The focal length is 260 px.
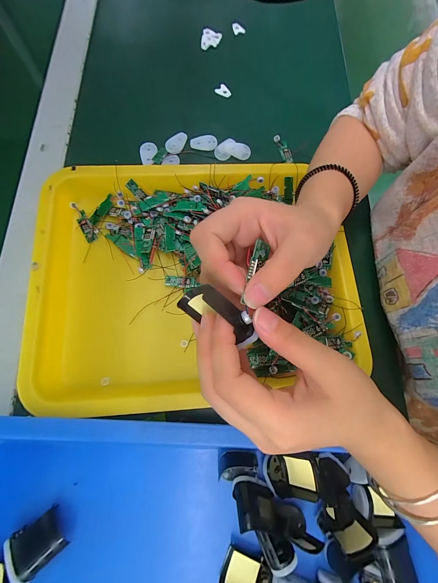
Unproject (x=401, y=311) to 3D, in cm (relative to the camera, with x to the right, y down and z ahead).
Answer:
(17.7, 2.0, 24.8)

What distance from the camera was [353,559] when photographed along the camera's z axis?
0.193m

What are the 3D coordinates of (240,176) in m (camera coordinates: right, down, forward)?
(0.025, -0.136, 0.300)

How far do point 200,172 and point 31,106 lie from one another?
1434mm

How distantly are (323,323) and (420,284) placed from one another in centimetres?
8.7

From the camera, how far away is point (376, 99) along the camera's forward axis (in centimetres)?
23.3

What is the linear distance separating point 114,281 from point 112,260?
25mm

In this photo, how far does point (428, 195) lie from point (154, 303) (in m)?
0.280

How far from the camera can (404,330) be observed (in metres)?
0.245

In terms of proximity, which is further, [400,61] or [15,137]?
[15,137]

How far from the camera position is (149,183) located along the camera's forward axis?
0.987 ft

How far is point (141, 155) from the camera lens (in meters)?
0.341

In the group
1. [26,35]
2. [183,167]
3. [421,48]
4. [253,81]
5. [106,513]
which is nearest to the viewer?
[421,48]

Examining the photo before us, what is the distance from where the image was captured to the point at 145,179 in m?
0.297

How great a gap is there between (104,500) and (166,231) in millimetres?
270

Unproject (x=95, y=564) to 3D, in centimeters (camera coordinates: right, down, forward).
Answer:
(-10.8, 23.9, 22.3)

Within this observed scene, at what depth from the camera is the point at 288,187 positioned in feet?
1.012

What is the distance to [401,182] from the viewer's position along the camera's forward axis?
25.1cm

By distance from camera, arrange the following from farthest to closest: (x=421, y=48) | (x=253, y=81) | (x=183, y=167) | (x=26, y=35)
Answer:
(x=26, y=35) > (x=253, y=81) > (x=183, y=167) > (x=421, y=48)

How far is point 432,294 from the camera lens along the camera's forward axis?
213 millimetres

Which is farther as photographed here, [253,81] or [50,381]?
[253,81]

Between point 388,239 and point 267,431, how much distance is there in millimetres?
247

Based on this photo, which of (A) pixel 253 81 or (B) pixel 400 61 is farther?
(A) pixel 253 81
